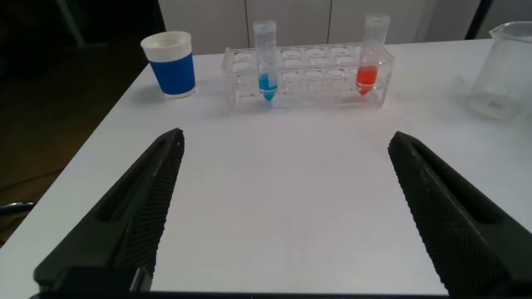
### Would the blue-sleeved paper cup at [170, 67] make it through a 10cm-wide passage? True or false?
true

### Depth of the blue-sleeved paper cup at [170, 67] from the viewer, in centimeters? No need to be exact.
42

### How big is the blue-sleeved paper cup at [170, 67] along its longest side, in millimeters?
106

